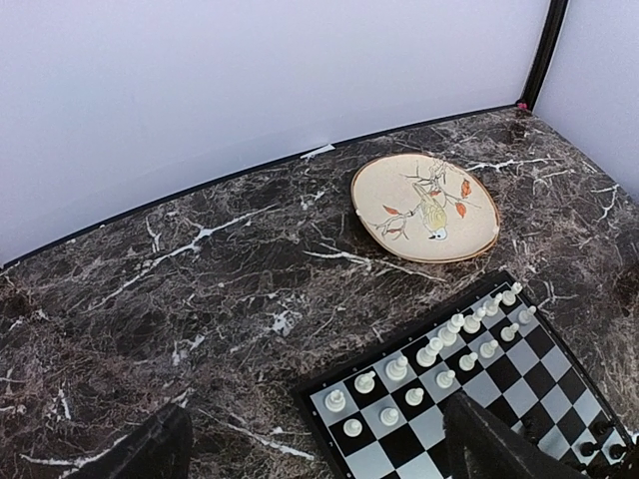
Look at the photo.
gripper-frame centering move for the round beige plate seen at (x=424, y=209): right: 14.5 cm, down: 5.1 cm
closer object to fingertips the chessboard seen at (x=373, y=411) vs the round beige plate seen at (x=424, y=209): chessboard
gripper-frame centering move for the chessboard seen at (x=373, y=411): right: 5.2 cm, down: 16.1 cm
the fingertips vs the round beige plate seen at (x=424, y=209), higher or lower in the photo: lower
